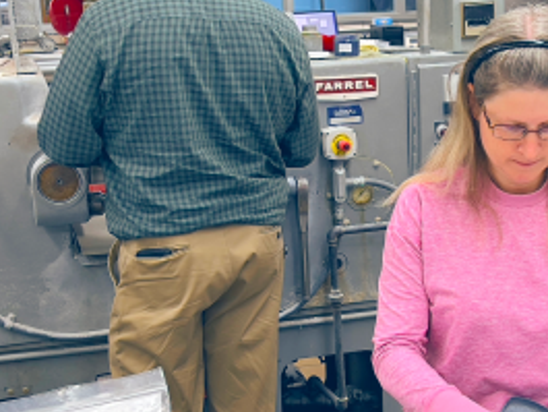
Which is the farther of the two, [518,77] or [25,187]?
[25,187]

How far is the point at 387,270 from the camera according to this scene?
1568 mm

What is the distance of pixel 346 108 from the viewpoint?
2600 mm

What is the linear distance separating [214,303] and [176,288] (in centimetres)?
12

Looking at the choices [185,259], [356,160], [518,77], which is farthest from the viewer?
[356,160]

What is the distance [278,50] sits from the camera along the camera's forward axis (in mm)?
2230

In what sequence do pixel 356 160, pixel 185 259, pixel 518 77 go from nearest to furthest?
1. pixel 518 77
2. pixel 185 259
3. pixel 356 160

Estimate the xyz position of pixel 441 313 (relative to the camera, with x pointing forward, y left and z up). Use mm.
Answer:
(1528, -254, -163)

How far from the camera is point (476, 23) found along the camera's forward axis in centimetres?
268

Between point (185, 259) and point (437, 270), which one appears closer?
point (437, 270)

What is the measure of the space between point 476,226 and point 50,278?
1.27m

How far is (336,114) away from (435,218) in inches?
42.3

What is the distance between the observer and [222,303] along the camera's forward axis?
233 cm

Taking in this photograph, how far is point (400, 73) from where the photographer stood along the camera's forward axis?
8.60 ft

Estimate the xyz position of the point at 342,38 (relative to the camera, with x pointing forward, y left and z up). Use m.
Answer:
(2.80, -0.19, 0.45)

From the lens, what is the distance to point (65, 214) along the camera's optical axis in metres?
2.32

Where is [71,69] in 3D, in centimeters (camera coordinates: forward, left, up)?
(214, 41, 27)

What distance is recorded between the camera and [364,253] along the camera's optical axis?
106 inches

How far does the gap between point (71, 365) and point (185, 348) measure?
425mm

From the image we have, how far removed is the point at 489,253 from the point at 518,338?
0.13 meters

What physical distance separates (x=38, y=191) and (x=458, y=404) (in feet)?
4.12

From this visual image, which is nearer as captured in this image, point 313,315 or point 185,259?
point 185,259

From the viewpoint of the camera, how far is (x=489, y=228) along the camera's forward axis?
1533mm
